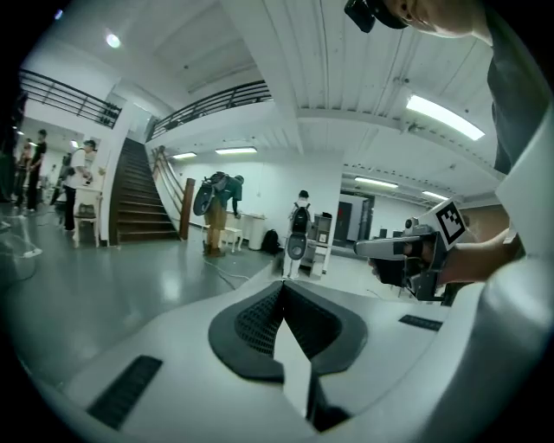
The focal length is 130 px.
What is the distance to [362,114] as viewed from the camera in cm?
141.7

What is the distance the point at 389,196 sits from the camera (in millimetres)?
3647

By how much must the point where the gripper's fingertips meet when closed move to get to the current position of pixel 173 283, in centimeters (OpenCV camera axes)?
(-103.5, 57.9, 89.7)

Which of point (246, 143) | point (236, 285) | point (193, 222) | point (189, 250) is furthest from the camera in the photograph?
point (193, 222)

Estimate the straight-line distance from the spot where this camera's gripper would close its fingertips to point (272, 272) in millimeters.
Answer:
2318

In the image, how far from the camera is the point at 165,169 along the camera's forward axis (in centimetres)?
265.1

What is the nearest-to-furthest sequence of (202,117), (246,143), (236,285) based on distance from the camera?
(236,285)
(202,117)
(246,143)

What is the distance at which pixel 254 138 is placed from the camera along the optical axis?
2795 millimetres

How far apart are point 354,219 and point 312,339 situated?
5262mm

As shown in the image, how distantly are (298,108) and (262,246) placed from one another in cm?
269.3

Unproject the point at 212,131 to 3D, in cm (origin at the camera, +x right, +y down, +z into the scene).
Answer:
(-141.0, -187.0, 233.2)

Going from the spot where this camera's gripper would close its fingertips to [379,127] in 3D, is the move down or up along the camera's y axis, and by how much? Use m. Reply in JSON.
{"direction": "up", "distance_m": 1.389}

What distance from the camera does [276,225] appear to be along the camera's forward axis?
298.8cm

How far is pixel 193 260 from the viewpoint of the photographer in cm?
161.5

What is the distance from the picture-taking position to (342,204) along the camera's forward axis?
4.66m

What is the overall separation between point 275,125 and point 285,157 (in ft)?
3.63

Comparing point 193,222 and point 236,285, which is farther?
point 193,222

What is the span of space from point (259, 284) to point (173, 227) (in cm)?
208.0

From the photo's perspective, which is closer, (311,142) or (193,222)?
(311,142)

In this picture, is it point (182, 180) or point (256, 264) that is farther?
point (182, 180)

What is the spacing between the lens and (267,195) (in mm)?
3099

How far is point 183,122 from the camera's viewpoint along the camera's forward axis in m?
2.75

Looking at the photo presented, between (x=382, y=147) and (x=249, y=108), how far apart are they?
2663 millimetres

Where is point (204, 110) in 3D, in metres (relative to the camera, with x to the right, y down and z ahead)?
(-1.841, -2.725, 2.457)

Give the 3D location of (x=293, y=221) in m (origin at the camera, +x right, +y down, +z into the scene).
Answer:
(0.264, 0.049, 2.219)

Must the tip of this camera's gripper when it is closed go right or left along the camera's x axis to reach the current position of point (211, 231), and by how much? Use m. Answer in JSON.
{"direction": "left", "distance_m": 1.045}

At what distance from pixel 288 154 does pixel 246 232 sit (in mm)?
2148
